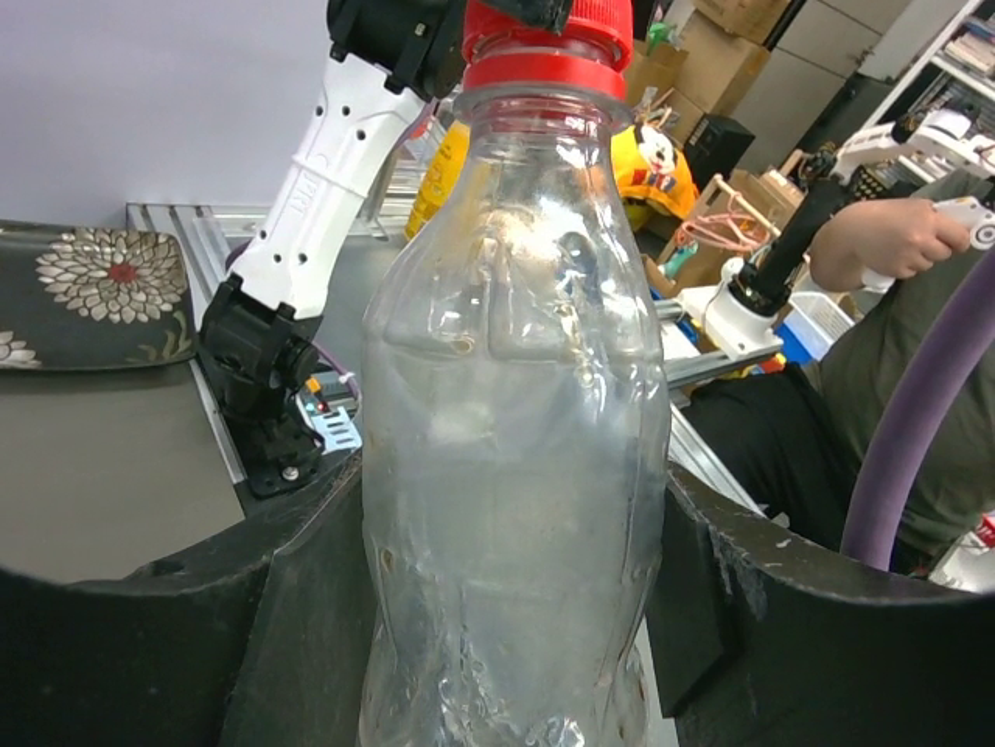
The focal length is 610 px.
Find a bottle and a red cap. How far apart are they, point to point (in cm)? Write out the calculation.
Bottle: at (516, 400), depth ~ 9.3 cm
Red cap: at (599, 22), depth ~ 9.6 cm
Difference across the image ~ 6.2 cm
Depth difference = 9.6 - 9.3 = 0.3 cm
Total distance = sqrt(difference across the image**2 + depth difference**2) = sqrt(6.2**2 + 0.3**2) = 6.2 cm
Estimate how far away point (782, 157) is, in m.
4.04
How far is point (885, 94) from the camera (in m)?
3.53
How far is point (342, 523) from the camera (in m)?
0.10
